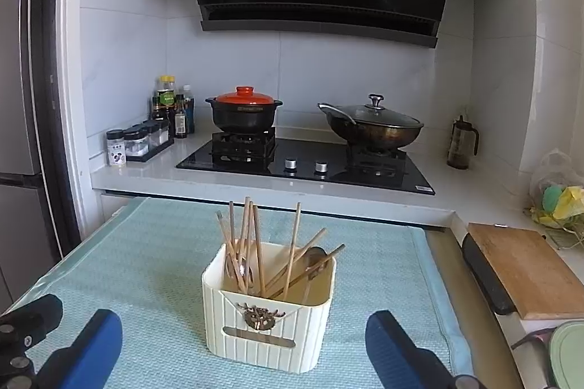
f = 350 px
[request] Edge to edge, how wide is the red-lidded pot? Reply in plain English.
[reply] 200 millimetres wide.
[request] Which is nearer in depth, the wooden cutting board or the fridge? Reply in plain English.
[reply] The wooden cutting board, I think.
